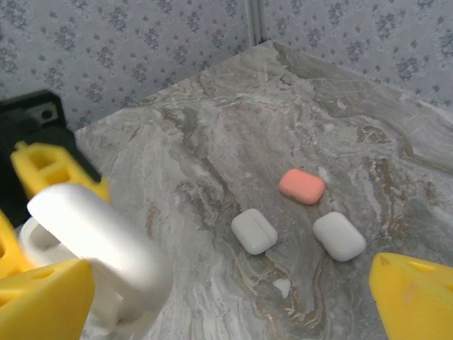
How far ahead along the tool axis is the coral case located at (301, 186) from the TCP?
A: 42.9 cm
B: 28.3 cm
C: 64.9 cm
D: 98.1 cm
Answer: B
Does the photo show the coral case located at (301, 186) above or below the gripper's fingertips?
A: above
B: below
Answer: A
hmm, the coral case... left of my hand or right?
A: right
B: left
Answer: A
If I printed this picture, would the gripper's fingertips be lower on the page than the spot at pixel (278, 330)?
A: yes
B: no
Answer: B
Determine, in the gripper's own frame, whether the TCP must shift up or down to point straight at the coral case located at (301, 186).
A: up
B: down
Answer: B
